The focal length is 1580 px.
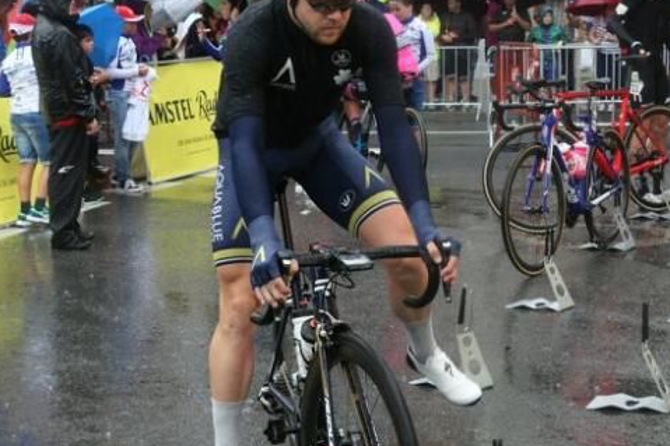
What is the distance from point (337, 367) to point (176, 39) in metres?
15.5

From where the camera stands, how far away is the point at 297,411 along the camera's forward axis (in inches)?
211

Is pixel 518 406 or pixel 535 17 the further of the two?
pixel 535 17

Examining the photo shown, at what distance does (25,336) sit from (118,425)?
2150mm

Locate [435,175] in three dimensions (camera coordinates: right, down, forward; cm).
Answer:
(104, -49, 1636)

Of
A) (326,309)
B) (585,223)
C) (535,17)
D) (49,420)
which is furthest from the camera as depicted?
(535,17)

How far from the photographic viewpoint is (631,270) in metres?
10.4

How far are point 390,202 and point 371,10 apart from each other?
0.67 meters

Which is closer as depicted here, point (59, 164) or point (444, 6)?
point (59, 164)

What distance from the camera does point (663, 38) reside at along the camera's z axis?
12.9 m

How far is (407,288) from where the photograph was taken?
5.39 meters

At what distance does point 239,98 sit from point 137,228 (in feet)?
26.4

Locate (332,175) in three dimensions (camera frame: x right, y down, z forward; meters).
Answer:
(-0.01, -0.17, 5.59)

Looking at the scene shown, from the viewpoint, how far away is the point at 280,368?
563 cm

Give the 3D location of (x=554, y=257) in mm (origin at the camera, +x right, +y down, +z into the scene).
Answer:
(1513, 241, 10932)

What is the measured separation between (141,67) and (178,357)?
7576 millimetres

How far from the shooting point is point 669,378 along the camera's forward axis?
756 centimetres

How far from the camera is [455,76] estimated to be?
78.0 feet

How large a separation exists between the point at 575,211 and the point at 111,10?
247 inches

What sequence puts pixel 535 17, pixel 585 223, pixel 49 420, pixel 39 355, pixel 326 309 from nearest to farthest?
pixel 326 309
pixel 49 420
pixel 39 355
pixel 585 223
pixel 535 17

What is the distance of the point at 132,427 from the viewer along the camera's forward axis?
6.89 metres

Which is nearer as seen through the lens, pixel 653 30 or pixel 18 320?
pixel 18 320

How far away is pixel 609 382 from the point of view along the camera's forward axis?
7.52 metres
